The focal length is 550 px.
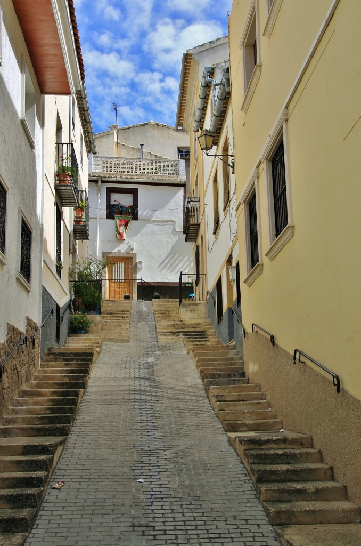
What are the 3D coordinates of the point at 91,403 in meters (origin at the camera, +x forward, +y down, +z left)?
(8.94, 2.12, 1.44)

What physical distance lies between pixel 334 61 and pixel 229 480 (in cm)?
465

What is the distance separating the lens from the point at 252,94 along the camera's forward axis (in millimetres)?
9602

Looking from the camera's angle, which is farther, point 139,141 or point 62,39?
point 139,141

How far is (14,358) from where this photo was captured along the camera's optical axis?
8.31 m

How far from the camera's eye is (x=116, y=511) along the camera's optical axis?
17.9ft

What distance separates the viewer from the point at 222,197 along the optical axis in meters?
14.7

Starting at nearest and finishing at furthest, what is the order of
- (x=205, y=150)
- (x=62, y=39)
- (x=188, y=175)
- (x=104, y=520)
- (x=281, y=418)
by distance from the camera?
(x=104, y=520) < (x=281, y=418) < (x=62, y=39) < (x=205, y=150) < (x=188, y=175)

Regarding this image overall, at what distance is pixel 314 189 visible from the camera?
620 centimetres

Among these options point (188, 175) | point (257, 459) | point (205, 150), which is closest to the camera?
point (257, 459)

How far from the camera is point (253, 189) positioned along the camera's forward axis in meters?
9.60

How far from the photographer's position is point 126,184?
26.8 m

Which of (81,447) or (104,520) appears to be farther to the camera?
(81,447)

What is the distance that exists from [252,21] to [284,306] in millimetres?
5340

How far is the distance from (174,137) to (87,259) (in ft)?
45.4

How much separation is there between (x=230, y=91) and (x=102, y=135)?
2045 cm

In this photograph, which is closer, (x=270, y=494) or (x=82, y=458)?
(x=270, y=494)

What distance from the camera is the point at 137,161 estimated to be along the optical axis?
27.4 metres

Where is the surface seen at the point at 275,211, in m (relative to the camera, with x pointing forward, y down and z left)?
(8.33, -0.93, -1.44)

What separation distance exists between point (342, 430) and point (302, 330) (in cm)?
156

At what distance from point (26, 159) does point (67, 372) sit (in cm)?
395

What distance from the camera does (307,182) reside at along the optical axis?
647 centimetres

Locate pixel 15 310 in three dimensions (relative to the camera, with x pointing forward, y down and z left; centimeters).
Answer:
(845, 57, 254)
